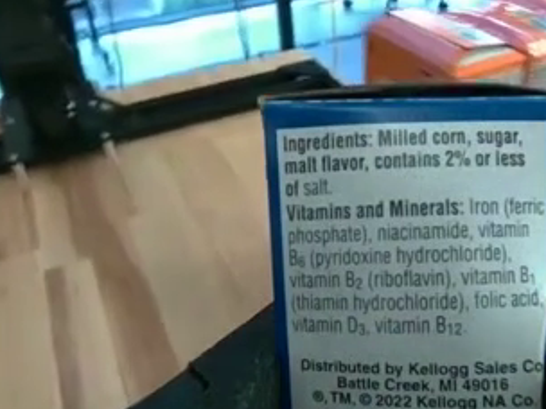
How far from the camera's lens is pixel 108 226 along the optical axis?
642mm

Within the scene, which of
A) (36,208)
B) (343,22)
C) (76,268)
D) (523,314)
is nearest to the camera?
(523,314)

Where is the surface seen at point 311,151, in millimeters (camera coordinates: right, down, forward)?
(6, -7, 80)

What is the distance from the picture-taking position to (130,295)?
0.549 meters

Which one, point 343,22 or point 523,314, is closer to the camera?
point 523,314

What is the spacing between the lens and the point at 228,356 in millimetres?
79

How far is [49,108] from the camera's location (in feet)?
2.461

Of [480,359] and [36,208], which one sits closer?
[480,359]

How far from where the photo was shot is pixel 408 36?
267mm

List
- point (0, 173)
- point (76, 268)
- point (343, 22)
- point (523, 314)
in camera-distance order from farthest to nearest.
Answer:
point (343, 22), point (0, 173), point (76, 268), point (523, 314)

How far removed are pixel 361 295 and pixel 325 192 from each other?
15 mm

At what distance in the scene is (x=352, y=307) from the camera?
79 mm

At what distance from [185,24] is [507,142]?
149.85 inches

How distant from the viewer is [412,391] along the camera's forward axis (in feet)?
0.253

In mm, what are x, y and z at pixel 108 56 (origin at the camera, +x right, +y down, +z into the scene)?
(-886, -812, 3338)

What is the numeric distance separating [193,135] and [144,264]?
0.264m

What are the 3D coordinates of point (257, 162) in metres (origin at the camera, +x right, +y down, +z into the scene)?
(-0.016, -0.051, 0.722)

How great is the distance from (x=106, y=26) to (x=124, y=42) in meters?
0.214

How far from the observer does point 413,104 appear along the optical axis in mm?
77

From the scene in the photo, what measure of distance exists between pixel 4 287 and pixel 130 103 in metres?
0.359

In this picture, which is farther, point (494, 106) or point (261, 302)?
point (261, 302)

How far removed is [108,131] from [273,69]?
29.3cm

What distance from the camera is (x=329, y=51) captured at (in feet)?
10.630
